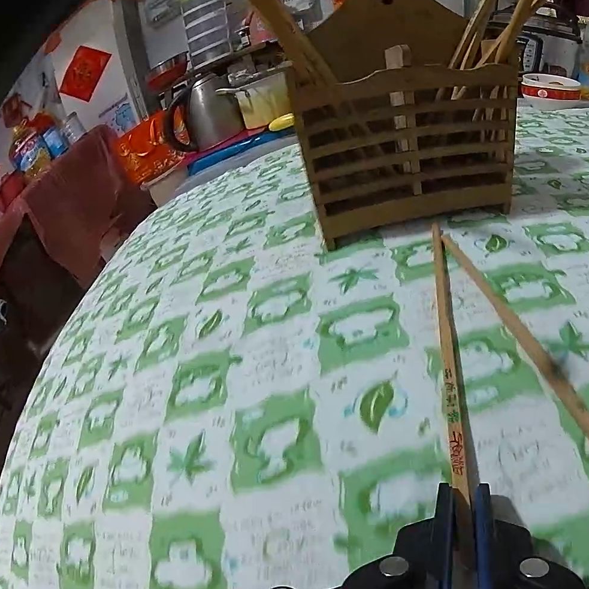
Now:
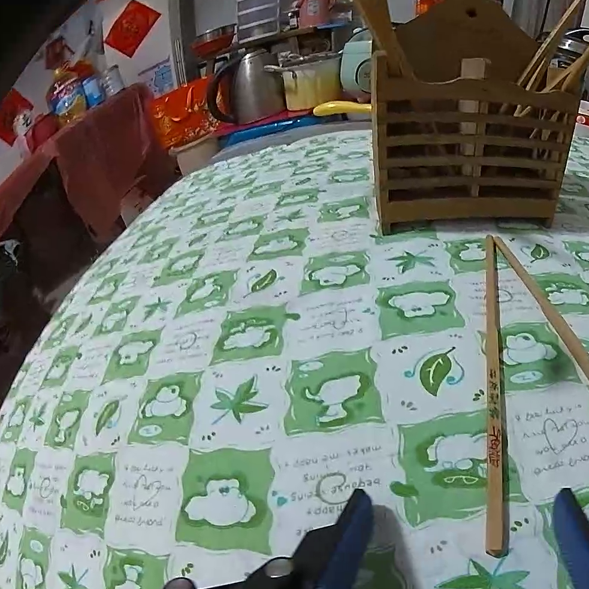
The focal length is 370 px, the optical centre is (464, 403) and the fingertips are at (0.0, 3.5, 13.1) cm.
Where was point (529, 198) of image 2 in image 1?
[480, 185]
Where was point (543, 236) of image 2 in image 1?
[500, 225]
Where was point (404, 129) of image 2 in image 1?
[328, 137]
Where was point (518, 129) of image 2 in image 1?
[459, 113]
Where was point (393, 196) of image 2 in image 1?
[330, 209]
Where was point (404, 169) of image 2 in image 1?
[338, 178]
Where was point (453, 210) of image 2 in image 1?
[398, 213]
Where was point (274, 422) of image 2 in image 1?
[221, 480]
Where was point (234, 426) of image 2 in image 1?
[187, 488]
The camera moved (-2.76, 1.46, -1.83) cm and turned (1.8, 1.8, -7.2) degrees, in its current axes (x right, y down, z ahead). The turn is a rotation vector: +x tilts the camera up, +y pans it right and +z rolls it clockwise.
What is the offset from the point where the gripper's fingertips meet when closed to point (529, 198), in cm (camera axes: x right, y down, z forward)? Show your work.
Match in image 1: (480, 185)
Lens distortion: too large to triangulate
Estimated depth ≈ 24.8 cm
Right of the camera ≈ 4.9 cm
Down from the camera ≈ -15.7 cm
Offset = (right, down, depth) - fingertips = (4.9, -15.7, 24.8) - (0.0, 3.5, 13.1) = (4.9, -19.2, 11.7) cm
Between the fingers? no
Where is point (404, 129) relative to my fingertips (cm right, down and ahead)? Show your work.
Match in image 1: (328, 137)
Lens distortion: too large to triangulate
Estimated depth ≈ 18.5 cm
Right of the camera ≈ -3.9 cm
Down from the camera ≈ -17.5 cm
Offset = (right, down, depth) - fingertips = (-3.9, -17.5, 18.5) - (0.0, 3.5, 13.1) = (-3.9, -21.0, 5.4) cm
Between the fingers? no
